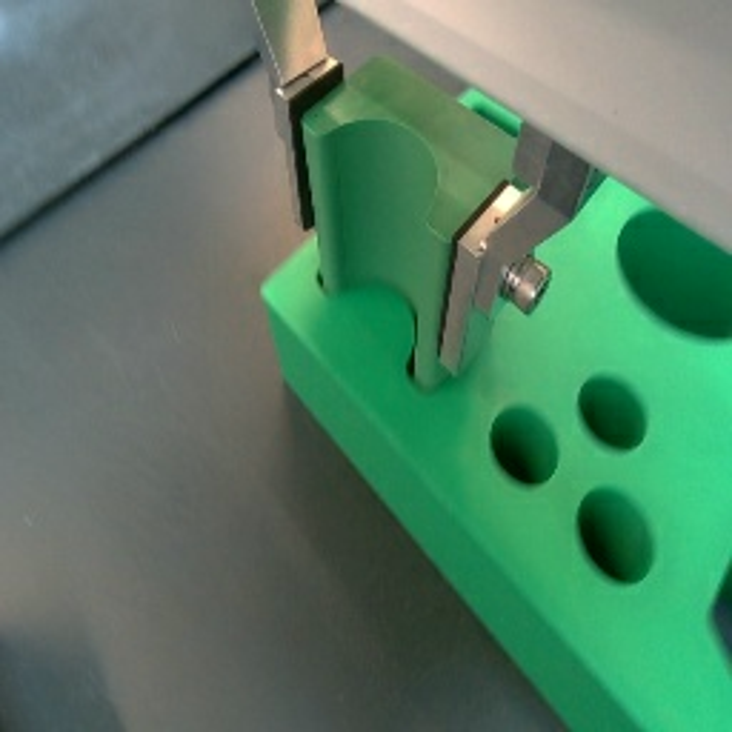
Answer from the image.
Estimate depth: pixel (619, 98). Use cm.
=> 6 centimeters
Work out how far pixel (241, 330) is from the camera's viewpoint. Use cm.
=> 23 centimeters
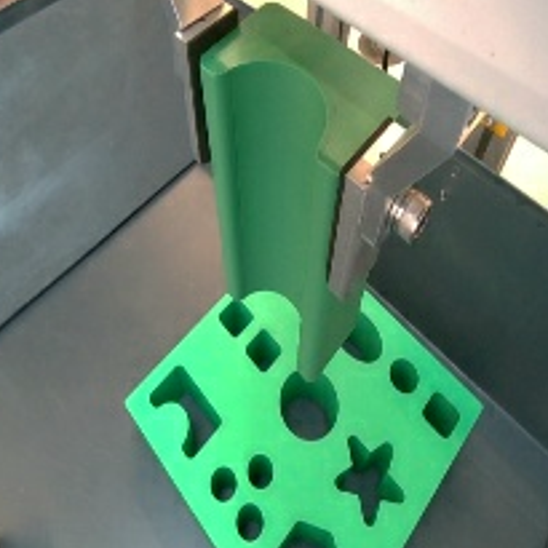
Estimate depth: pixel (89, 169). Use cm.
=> 50 centimeters
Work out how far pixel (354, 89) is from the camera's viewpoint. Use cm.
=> 12 centimeters
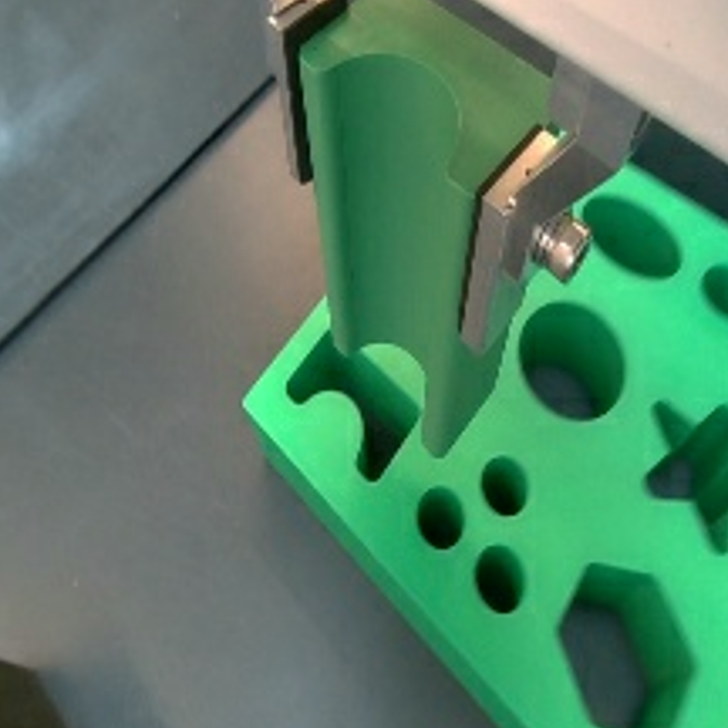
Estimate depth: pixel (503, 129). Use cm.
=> 11 centimeters
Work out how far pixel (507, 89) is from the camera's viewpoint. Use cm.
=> 12 centimeters
